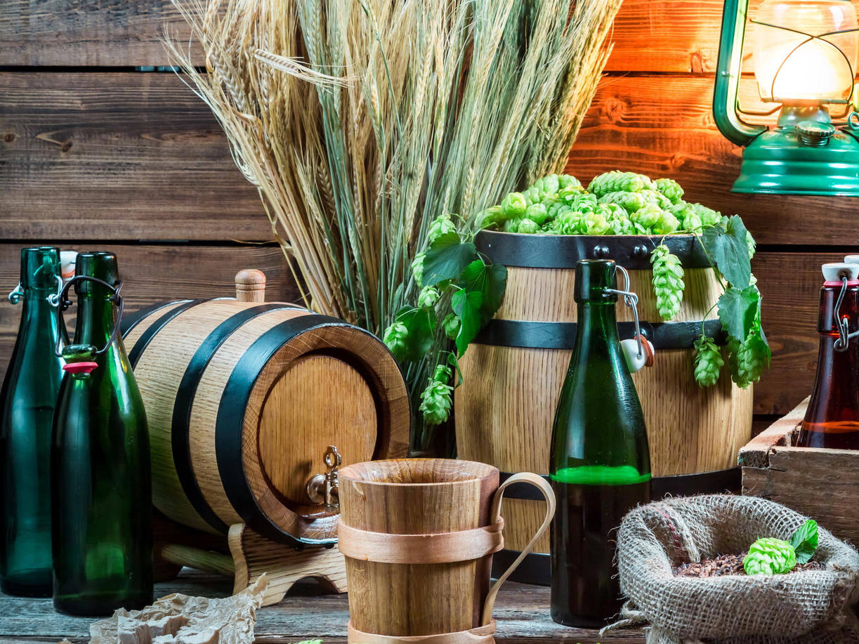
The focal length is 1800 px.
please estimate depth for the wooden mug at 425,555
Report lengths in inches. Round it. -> I'd say 48 in.
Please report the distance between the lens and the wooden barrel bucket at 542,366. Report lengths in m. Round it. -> The depth is 1.39 m.
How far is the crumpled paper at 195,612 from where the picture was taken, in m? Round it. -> Around 1.28 m.
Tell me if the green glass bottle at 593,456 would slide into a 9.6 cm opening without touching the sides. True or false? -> True.
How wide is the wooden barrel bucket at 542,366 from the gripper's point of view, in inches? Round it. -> 9 in, roughly.
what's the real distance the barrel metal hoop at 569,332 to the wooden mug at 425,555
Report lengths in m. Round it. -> Roughly 0.24 m.
